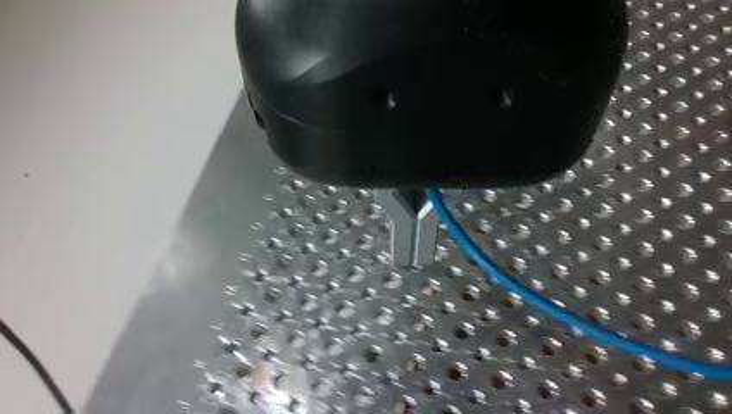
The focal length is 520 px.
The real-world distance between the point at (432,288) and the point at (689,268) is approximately 12.6 cm.
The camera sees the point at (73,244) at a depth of 31.0 cm.
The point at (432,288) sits 27.3 cm from the camera.
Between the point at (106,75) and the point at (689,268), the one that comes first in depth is the point at (689,268).
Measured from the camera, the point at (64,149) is 35.1 cm away.
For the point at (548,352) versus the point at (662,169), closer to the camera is the point at (548,352).
